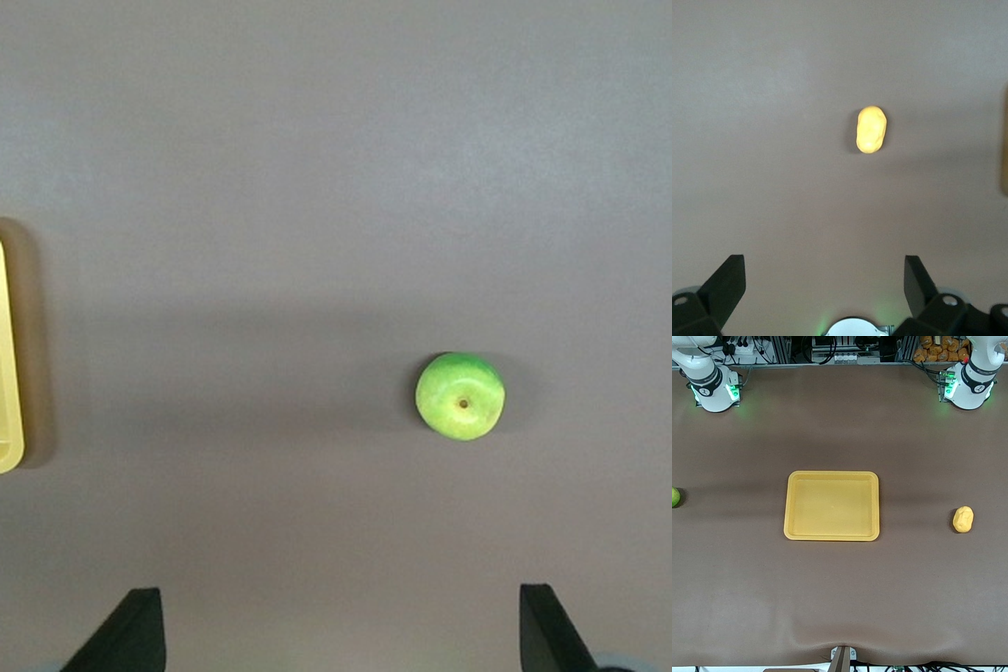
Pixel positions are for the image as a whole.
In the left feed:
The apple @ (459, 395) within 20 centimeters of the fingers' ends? no
